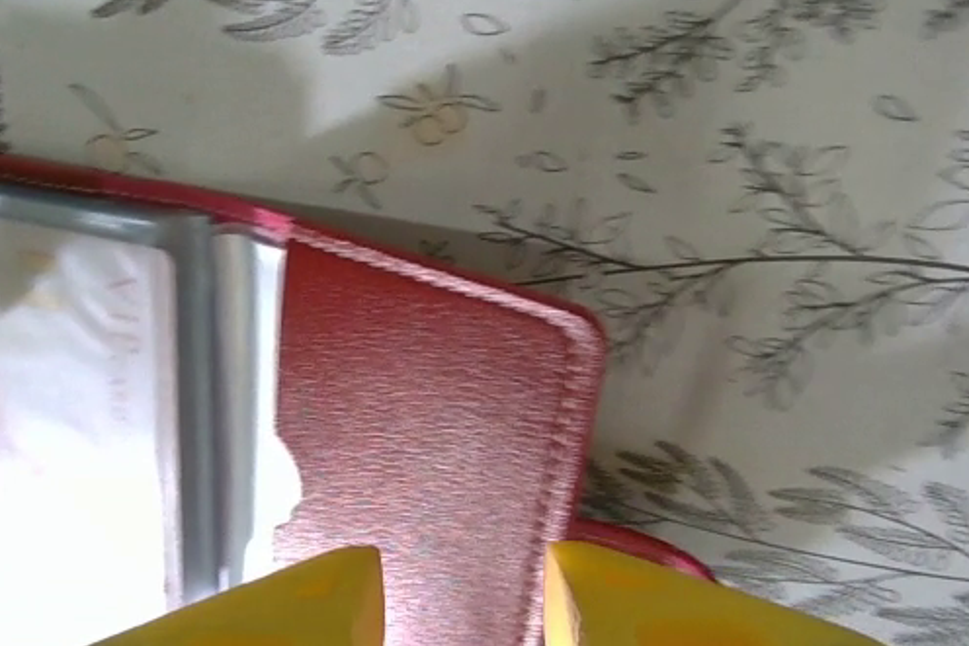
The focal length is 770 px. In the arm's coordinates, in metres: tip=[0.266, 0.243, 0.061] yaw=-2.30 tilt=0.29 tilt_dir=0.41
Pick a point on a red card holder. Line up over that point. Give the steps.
Red card holder: pixel (438, 387)
Spot straight below the gripper: (515, 449)
Offset right in the image: about -0.014 m
Offset up in the image: about 0.008 m
Image right, in the arm's axes = (cos(yaw), sin(yaw)) = (cos(-2.30), sin(-2.30)) = (-0.666, -0.746)
Image up, in the arm's axes = (-sin(yaw), cos(yaw)) = (0.746, -0.666)
Move = offset right * image right + offset up * image up = -0.014 * (-0.666, -0.746) + 0.008 * (0.746, -0.666) = (0.015, 0.005) m
Goal = tip + move = (0.266, 0.243) + (0.015, 0.005) = (0.281, 0.248) m
Length of the move = sqrt(0.015^2 + 0.005^2) = 0.016 m
Already lined up (within 0.02 m)? 0.016 < 0.02, so yes
